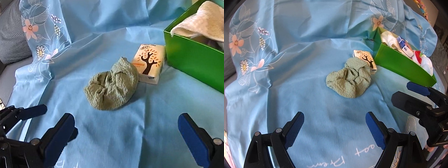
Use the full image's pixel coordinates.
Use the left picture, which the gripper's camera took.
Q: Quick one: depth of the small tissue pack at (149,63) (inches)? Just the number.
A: 8.1
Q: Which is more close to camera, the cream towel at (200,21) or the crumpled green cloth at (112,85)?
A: cream towel
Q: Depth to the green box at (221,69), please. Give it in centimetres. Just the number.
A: 13.0
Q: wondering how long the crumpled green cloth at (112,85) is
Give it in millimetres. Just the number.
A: 94
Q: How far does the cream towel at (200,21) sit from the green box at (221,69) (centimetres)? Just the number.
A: 6.7
